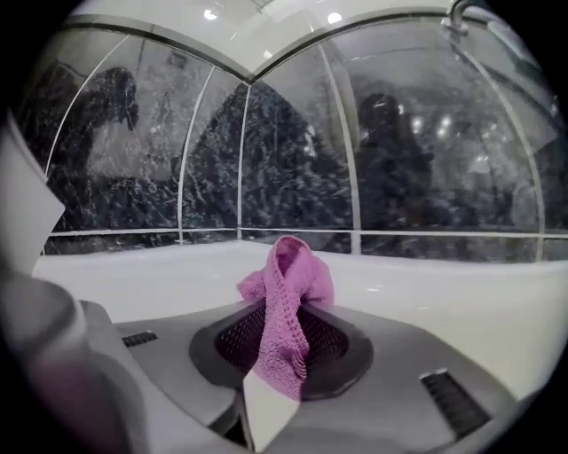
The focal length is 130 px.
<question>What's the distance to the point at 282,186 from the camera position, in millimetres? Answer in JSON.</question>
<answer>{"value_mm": 193}</answer>
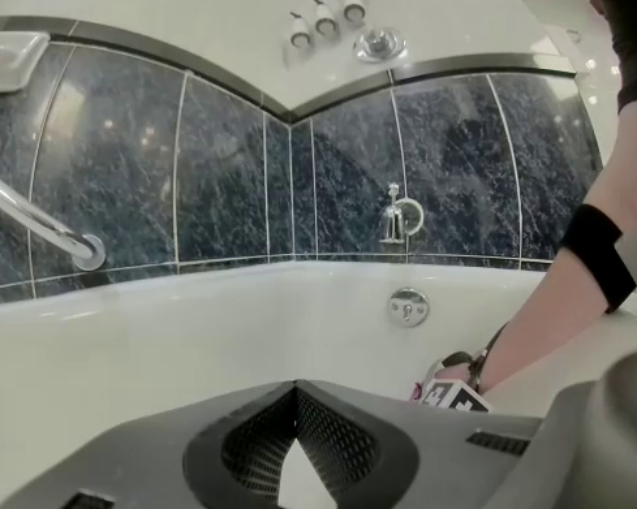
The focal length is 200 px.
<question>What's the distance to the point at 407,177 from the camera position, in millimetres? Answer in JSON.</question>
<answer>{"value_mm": 410}</answer>
